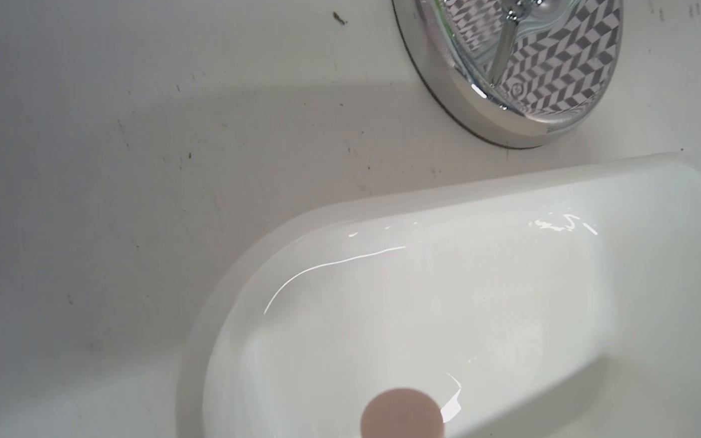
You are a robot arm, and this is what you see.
**Question:** Which of these two is further from the camera: the surface at (417, 56), the surface at (244, 192)?
**Answer:** That's the surface at (417, 56).

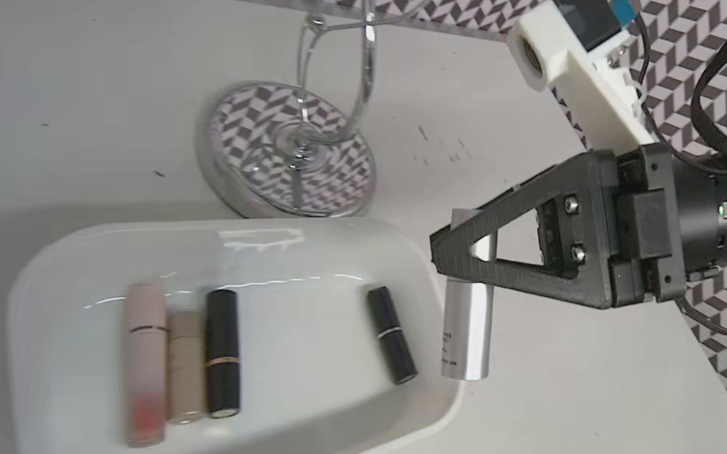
**Question:** Which of these two is further from the camera: the surface at (335, 292), the surface at (40, 286)?
**Answer:** That's the surface at (335, 292).

